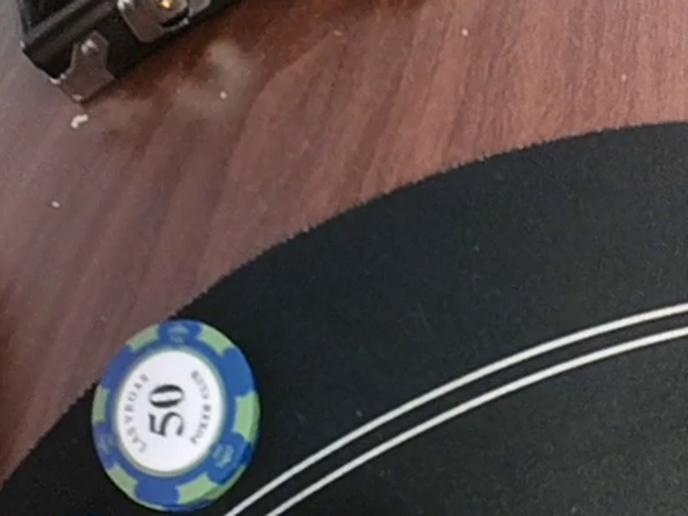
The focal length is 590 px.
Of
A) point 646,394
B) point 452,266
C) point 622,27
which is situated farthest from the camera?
point 622,27

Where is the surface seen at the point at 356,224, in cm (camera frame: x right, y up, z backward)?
(0.3, 0.7, -13.2)

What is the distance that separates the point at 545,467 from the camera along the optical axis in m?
0.10

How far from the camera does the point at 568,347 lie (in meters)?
0.11

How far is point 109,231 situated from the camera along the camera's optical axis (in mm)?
154

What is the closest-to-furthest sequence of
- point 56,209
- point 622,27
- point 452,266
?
point 452,266 < point 622,27 < point 56,209

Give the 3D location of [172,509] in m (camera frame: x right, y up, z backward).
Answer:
(-0.036, -0.051, -0.111)

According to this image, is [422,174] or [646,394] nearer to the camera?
[646,394]

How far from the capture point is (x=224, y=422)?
0.11m

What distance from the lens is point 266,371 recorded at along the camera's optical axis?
4.81 inches

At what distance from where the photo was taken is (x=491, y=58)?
148 mm

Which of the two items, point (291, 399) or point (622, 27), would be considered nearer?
point (291, 399)

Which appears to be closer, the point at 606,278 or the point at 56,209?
the point at 606,278

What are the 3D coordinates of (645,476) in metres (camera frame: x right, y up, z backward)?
(0.056, -0.040, -0.094)

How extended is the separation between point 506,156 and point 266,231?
0.193 ft

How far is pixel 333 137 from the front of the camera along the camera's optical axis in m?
0.15

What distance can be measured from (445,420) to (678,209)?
6.9 cm

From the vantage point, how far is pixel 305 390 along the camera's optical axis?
118mm

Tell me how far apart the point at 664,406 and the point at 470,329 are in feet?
0.14

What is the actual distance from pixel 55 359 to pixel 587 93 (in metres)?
0.15

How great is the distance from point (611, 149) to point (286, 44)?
0.10 metres

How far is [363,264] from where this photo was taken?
128 millimetres
